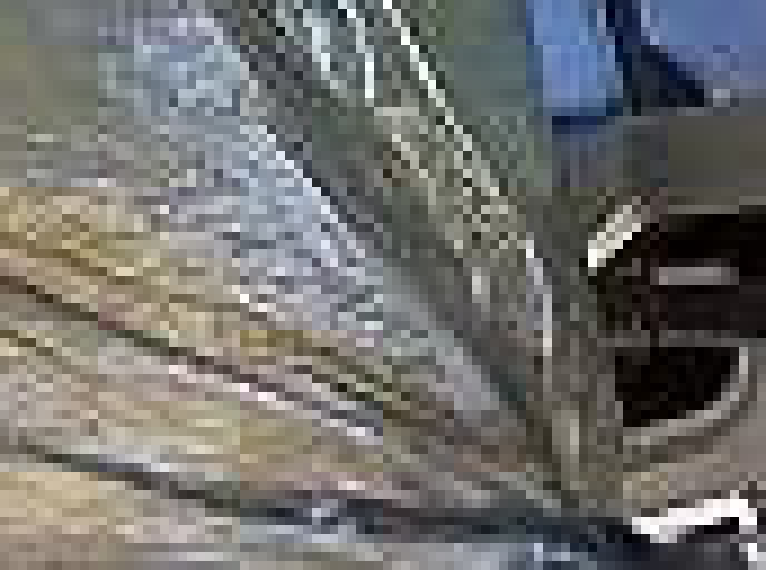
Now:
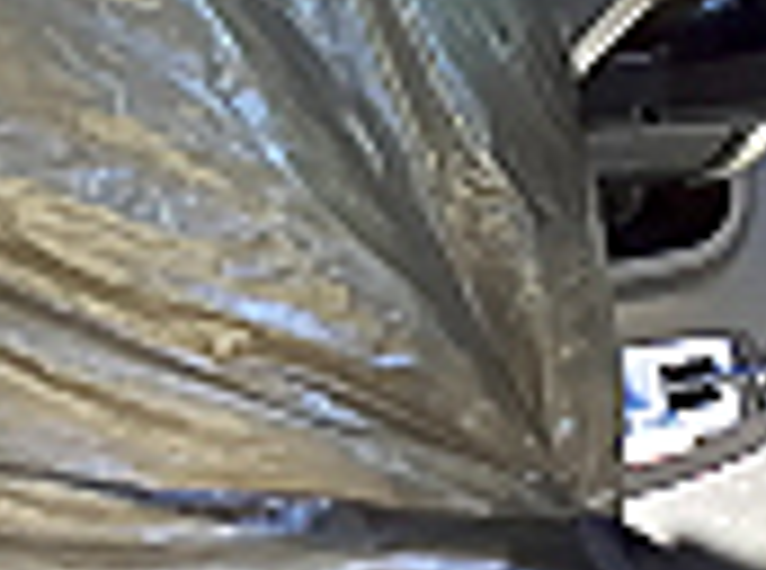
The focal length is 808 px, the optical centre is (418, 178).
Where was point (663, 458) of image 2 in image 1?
out of view
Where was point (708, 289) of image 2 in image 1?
[722, 448]
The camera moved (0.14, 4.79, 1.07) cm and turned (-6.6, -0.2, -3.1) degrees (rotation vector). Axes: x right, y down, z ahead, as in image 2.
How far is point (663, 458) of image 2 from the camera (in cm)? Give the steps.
Same point in image 1: out of view, so can't triangulate
Depth ≈ 48.8 cm
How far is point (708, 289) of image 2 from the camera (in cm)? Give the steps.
Same point in image 1: (722, 448)
Lens distortion: small
Corrected for the turn = (722, 448) rotated by (6.6, 0.2, 3.1) degrees = (703, 364)
Parallax in y = 364 − 289 = 75 px
Pixels from centre = 364 − 178 = 186 px
Depth = (focal length × move down − pixels from centre × move ahead) ÷ parallax = (808 × 4.79 − 186 × 1.07) ÷ 75 = (3870.32 − 199.02) ÷ 75 = 3671.3 ÷ 75 = 49.0 cm
